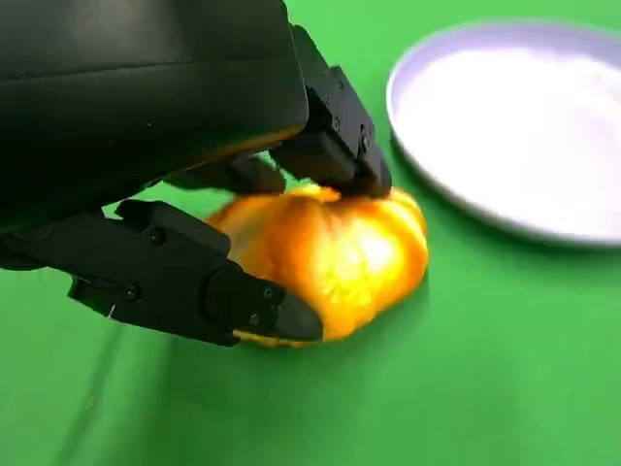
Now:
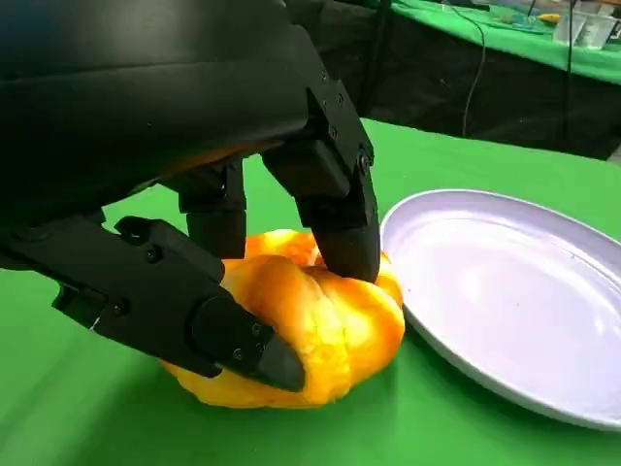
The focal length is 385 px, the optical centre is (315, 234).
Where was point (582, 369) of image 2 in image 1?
[606, 195]
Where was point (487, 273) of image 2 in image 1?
[505, 115]
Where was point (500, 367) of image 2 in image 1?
[523, 209]
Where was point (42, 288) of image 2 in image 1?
hidden
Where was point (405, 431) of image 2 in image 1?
[438, 283]
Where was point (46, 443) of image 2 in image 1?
[136, 349]
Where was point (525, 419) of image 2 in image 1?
[549, 252]
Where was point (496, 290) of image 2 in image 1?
[516, 132]
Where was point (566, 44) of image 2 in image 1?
out of view
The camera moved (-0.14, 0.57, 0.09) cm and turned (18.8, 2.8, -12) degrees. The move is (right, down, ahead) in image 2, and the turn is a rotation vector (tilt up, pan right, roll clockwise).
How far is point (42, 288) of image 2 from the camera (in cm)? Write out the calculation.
Same point in image 1: hidden, so can't triangulate
Estimated depth: about 20.3 cm
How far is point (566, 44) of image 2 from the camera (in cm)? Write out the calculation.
Same point in image 1: out of view, so can't triangulate
Estimated depth: about 79.0 cm
